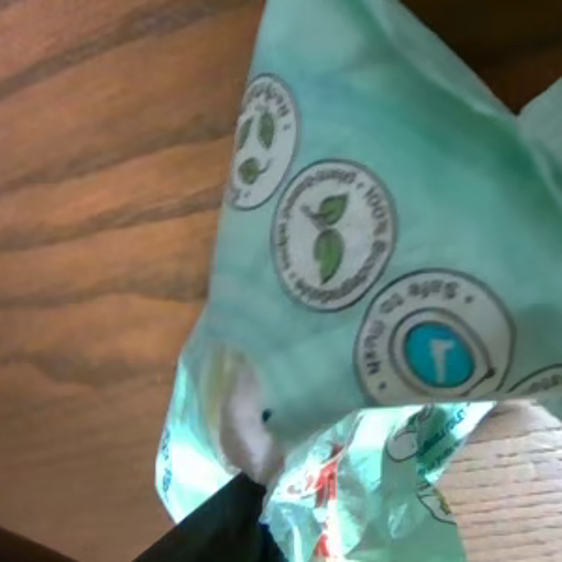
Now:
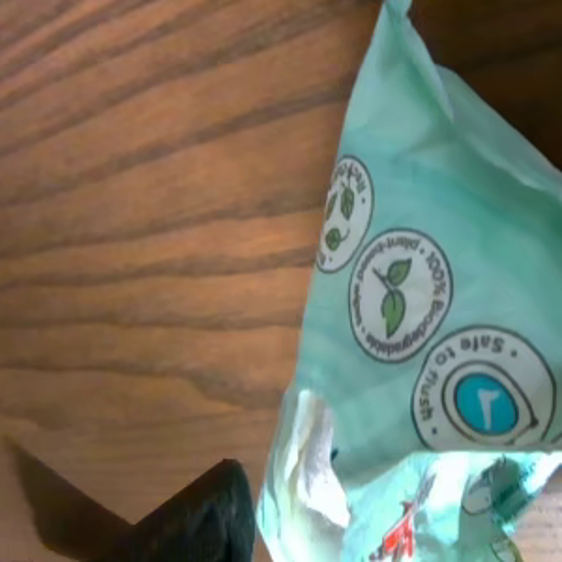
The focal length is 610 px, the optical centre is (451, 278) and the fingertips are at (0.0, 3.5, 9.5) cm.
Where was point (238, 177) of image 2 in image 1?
[41, 136]
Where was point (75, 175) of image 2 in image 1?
out of view
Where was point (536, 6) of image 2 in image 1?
out of view
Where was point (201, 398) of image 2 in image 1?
[48, 381]
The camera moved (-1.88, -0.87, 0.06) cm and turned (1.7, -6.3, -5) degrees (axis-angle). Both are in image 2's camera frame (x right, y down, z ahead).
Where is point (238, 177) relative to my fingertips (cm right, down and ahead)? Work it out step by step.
Same point in image 1: (41, 136)
Lens distortion: small
Corrected for the turn = (41, 136) rotated by (-1.7, 6.3, 5) degrees = (146, 133)
Shift in x = 146 − 238 = -92 px
Pixels from centre = 146 − 451 = -305 px
Depth = (focal length × move right − pixels from centre × move ahead) ÷ shift = (610 × (-1.88) − (-305) × 0.06) ÷ (-92) = (-1146.8 − (-18.3)) ÷ (-92) = -1128.5 ÷ (-92) = 12.3 cm
Right of the camera = (x − centre x) × depth ÷ focal length = (238 − 451) × 12.3 ÷ 610 = -4.3 cm
Down from the camera = (y − centre y) × depth ÷ focal length = (177 − 278) × 12.3 ÷ 610 = -2.0 cm
From the fingertips = (right, down, depth) − fingertips = (-4.3, -2.0, 12.3) − (0.0, 3.5, 9.5) = (-4.3, -5.5, 2.8) cm
Between the fingers? no
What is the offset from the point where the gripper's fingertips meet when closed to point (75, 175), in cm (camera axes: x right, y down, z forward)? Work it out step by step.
Same point in image 1: out of view, so can't triangulate
Estimated depth ≈ 13.3 cm
Right of the camera = (x − centre x) × depth ÷ focal length = (75 − 451) × 13.3 ÷ 610 = -8.2 cm
Down from the camera = (y − centre y) × depth ÷ focal length = (175 − 278) × 13.3 ÷ 610 = -2.2 cm
From the fingertips = (right, down, depth) − fingertips = (-8.2, -2.2, 13.3) − (0.0, 3.5, 9.5) = (-8.2, -5.7, 3.8) cm
Between the fingers? no
